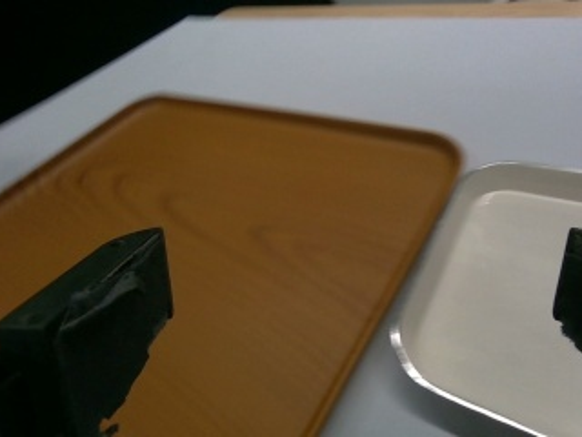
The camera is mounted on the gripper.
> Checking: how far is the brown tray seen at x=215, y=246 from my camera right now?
272 mm
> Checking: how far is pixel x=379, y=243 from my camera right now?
234 mm
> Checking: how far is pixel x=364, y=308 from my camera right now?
207 mm
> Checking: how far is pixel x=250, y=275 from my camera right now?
245 mm
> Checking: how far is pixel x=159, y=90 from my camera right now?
507 mm
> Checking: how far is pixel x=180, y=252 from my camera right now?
278 mm
